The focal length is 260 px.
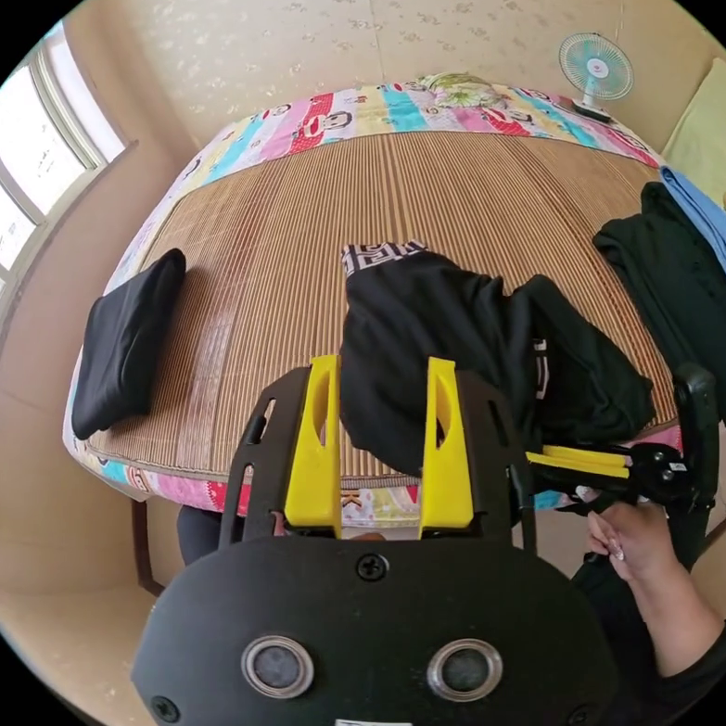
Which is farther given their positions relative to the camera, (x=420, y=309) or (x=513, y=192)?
(x=513, y=192)

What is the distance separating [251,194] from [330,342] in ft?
1.704

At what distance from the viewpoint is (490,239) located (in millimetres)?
352

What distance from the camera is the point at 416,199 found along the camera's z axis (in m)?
0.416

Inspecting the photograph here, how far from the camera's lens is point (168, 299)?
407 millimetres

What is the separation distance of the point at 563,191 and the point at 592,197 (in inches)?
3.00

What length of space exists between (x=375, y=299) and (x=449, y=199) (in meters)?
0.299

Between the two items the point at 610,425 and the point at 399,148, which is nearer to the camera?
the point at 610,425

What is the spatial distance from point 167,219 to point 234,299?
0.591 meters

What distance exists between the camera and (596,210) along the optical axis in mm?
343

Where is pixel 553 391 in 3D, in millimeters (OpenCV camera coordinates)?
(196, 30, 225)

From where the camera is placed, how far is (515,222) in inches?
14.20

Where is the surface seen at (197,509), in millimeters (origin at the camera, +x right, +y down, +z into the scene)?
(-254, 218, 314)

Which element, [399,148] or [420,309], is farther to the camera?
[399,148]

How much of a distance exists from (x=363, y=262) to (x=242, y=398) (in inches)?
9.31

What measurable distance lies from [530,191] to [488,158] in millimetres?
158

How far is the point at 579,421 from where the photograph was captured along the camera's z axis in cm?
21.0

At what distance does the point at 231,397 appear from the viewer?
13.20 inches

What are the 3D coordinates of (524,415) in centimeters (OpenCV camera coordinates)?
(14.3, 4.7, 20.3)

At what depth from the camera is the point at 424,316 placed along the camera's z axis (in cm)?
25.0

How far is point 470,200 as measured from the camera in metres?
0.397

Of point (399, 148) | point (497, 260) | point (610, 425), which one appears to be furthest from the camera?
point (399, 148)

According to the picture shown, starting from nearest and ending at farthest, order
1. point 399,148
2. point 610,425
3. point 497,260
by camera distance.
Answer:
1. point 610,425
2. point 497,260
3. point 399,148
